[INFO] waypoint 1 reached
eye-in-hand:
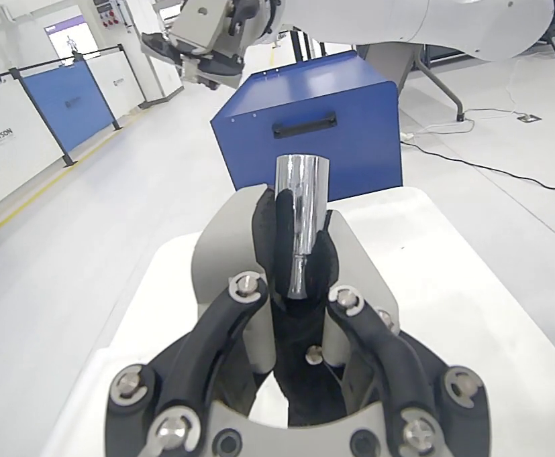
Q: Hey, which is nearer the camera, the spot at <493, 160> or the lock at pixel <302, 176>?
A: The lock at pixel <302, 176> is the nearer one.
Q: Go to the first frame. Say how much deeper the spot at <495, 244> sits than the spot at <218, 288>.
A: Looks like 1.17 metres.
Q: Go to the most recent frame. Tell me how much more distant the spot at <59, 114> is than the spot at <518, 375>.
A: The spot at <59, 114> sits 3.69 metres further back.
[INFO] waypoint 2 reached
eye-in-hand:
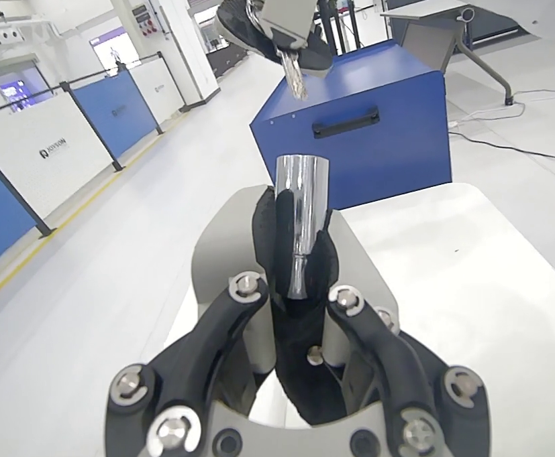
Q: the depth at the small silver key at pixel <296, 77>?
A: Around 0.14 metres.
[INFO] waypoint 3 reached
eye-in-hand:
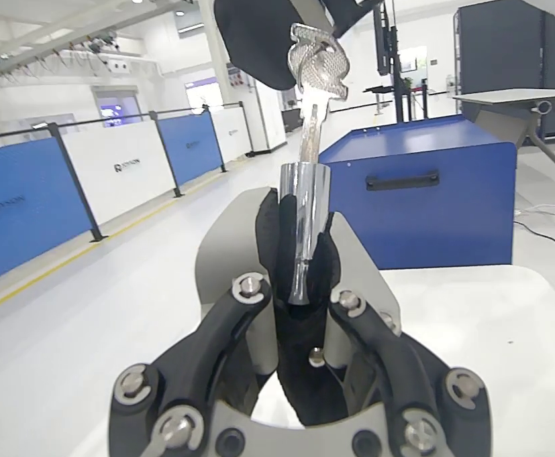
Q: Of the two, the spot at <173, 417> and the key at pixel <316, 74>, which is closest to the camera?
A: Should be the spot at <173, 417>.
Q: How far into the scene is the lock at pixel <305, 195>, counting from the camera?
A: Around 0.12 metres.
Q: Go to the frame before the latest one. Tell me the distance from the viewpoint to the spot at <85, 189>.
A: The depth is 3.96 metres.
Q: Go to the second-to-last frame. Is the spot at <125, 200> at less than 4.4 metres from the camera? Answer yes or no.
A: Yes.
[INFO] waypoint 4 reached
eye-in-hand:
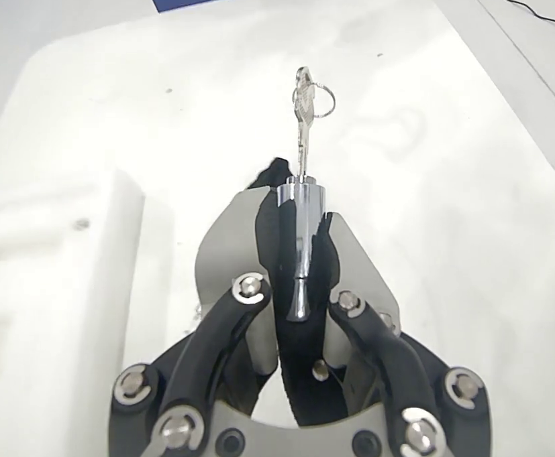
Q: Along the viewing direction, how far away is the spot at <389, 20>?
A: It's 0.39 metres away.
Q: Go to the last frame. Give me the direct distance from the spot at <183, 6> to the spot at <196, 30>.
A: Around 0.15 metres.
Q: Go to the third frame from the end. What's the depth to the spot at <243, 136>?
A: About 3.60 metres from the camera.
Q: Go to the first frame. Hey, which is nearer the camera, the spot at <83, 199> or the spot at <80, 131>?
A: Closer: the spot at <83, 199>
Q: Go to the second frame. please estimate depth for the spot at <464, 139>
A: Close to 1.95 metres.
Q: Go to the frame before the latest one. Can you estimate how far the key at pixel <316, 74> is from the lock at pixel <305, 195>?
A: My estimate is 0.05 metres.
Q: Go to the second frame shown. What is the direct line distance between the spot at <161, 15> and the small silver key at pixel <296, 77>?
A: My estimate is 6.40 metres.
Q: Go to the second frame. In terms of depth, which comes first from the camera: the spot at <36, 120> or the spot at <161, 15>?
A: Pretty sure it's the spot at <36, 120>.
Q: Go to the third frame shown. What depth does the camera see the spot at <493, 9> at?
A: Close to 3.12 metres.
